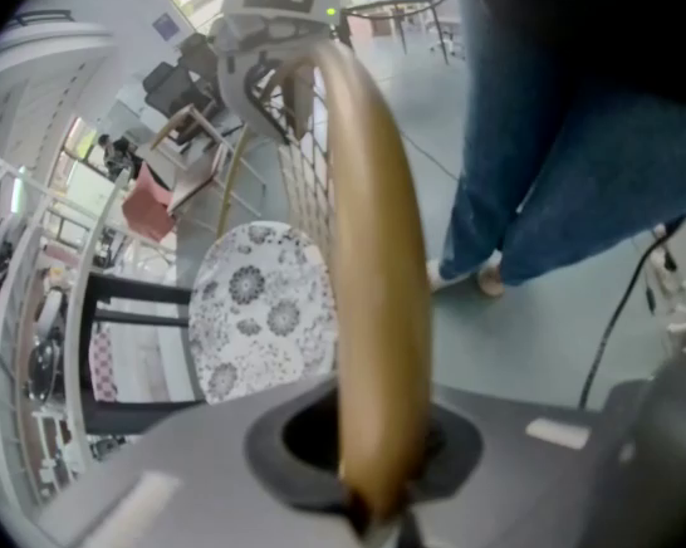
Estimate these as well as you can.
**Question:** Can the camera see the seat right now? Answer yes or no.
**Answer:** Yes.

